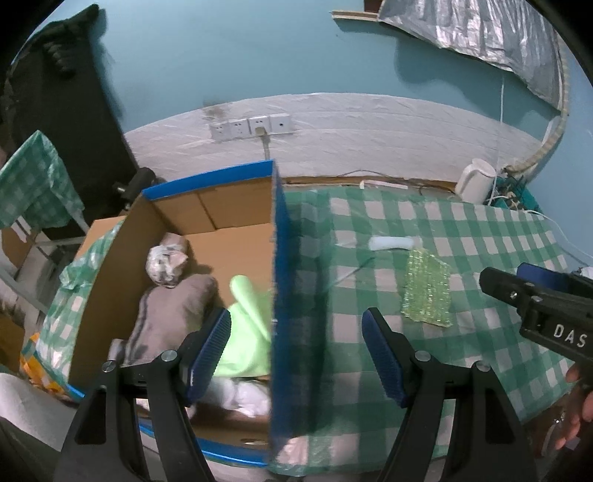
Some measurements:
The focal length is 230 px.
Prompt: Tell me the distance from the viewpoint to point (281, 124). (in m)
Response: 0.790 m.

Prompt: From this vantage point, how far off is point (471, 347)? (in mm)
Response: 215 mm.

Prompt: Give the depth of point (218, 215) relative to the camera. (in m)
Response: 0.346 m.

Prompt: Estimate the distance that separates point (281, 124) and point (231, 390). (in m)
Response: 0.870 m.

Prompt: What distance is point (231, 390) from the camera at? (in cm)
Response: 17.8 cm.

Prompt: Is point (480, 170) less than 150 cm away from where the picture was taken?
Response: Yes.

